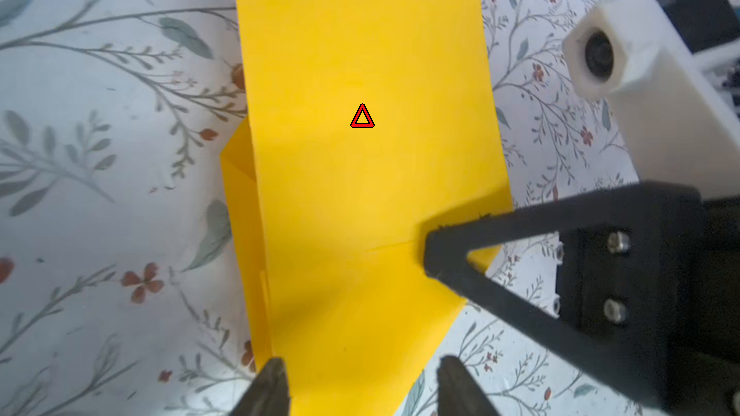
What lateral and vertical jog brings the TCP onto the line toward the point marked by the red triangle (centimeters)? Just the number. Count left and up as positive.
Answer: +0.0, +5.0
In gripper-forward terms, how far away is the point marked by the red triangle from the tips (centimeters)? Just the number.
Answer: 6.3
